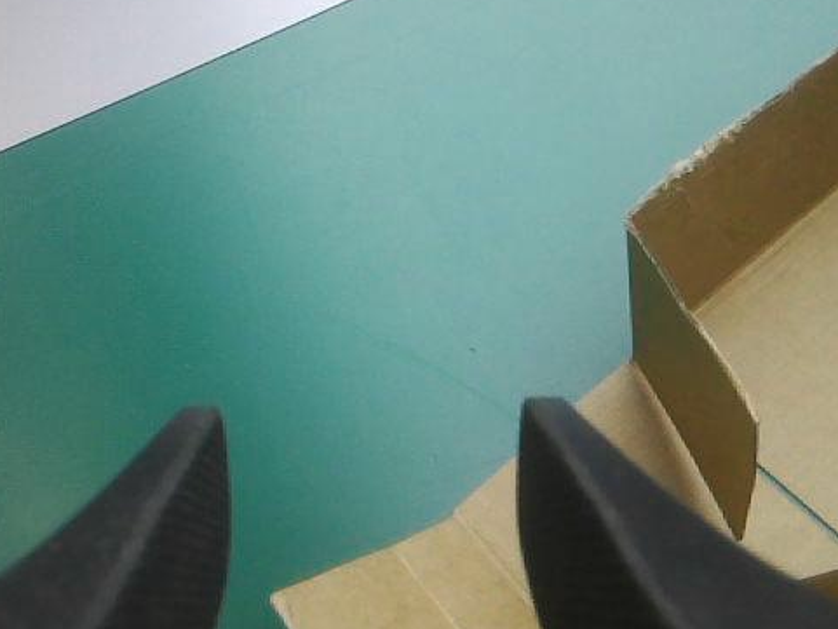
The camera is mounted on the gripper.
(1) The box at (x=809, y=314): how far in front of the fingers, along the direction the hand points?
Solution: That'd be 22.7 centimetres.
(2) which way to nudge the arm for the box, left or right
Solution: Easy: right.
